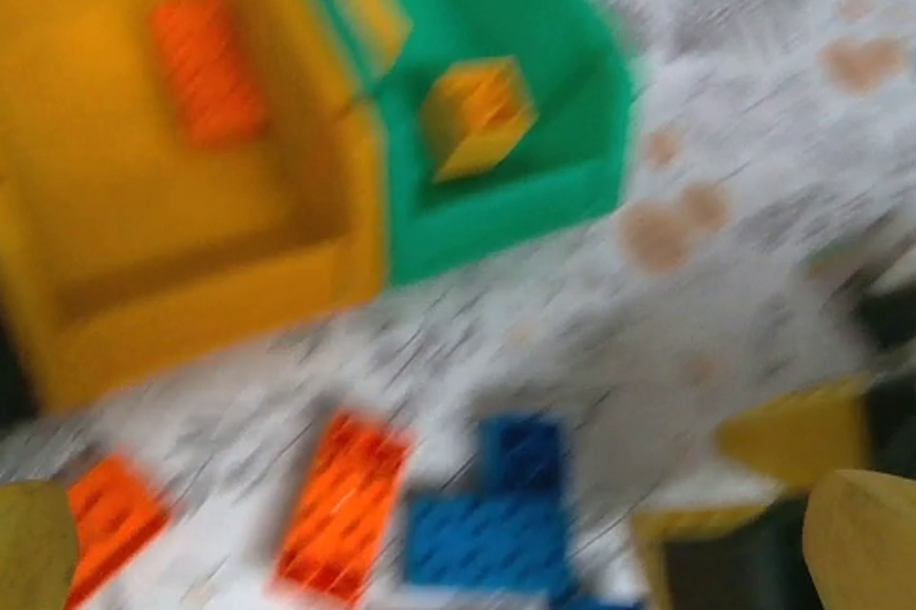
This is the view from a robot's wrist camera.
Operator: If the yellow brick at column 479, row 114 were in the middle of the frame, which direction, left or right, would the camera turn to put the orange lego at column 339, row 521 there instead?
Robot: left
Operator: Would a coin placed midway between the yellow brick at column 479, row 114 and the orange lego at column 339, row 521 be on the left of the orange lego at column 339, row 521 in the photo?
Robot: no
